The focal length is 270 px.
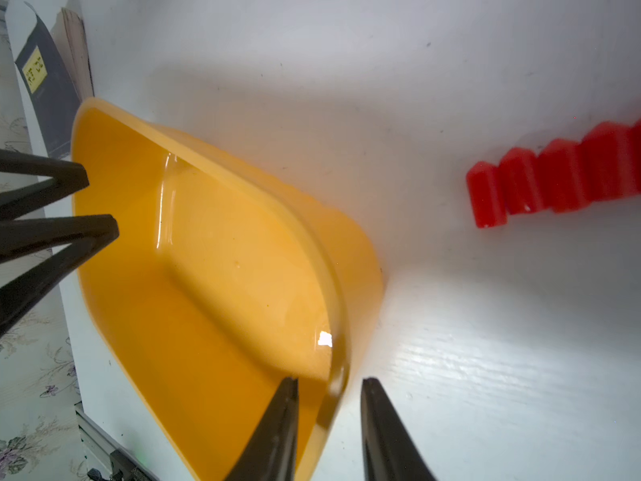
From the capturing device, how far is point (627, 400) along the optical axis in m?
0.099

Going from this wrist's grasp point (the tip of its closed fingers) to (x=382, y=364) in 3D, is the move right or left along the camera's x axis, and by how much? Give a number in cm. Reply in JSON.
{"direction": "right", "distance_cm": 3.4}

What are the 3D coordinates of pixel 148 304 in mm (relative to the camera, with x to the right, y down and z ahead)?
(-152, 53, 241)

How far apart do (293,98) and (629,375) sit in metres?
0.189

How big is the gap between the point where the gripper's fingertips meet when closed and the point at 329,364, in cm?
7.4

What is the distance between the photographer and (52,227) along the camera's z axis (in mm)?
137

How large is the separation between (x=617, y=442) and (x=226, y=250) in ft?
0.735

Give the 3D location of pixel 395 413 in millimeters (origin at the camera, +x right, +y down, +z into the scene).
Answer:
(21, 45, 75)

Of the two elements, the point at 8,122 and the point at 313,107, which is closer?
the point at 313,107

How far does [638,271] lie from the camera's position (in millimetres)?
93

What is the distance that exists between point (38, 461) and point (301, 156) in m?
0.809

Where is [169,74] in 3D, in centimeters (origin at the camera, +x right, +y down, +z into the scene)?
(-12.5, -12.8, 22.4)

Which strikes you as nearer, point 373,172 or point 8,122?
point 373,172

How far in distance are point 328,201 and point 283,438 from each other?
11.1cm

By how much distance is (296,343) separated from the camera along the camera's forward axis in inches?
7.14

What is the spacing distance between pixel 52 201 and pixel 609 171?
24.9 cm

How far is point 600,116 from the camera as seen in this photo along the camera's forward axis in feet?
0.302

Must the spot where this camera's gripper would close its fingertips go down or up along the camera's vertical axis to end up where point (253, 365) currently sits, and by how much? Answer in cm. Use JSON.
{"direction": "down", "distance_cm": 3.8}

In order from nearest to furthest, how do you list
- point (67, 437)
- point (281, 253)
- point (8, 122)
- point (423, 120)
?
point (423, 120) < point (281, 253) < point (8, 122) < point (67, 437)

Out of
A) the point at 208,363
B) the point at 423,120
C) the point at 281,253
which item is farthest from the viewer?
the point at 208,363

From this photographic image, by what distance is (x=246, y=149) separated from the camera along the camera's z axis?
0.185 metres

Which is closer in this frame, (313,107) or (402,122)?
(402,122)

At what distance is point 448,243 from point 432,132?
0.157ft

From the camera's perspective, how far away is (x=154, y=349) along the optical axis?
0.211 m

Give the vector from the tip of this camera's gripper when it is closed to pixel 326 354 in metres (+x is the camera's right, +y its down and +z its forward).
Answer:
(0.002, 0.016, 0.071)

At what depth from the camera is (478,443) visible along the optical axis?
0.427ft

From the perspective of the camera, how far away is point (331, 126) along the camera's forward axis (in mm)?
148
